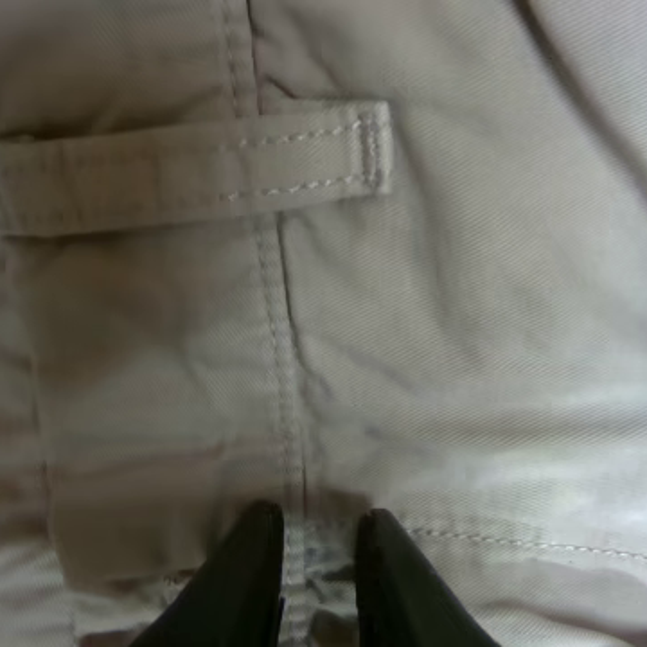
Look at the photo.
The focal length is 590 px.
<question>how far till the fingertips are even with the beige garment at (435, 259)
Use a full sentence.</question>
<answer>In the gripper's forward direction, the gap from the tips to the beige garment at (435, 259) measures 15mm.</answer>
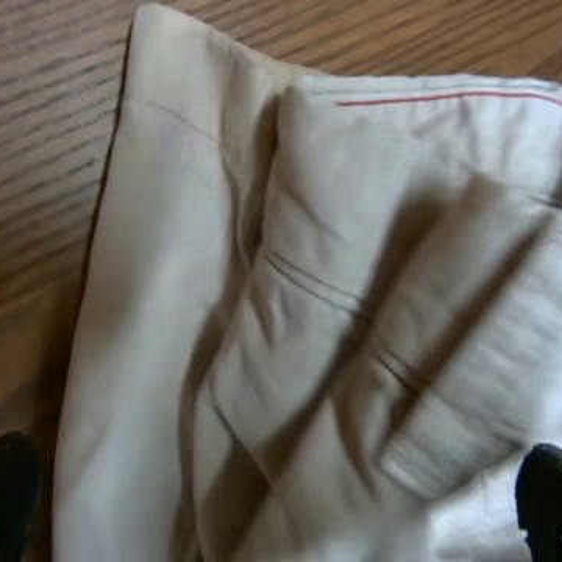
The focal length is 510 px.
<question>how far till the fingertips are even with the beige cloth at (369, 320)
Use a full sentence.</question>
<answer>In the gripper's forward direction, the gap from the tips to the beige cloth at (369, 320) measures 71mm.</answer>
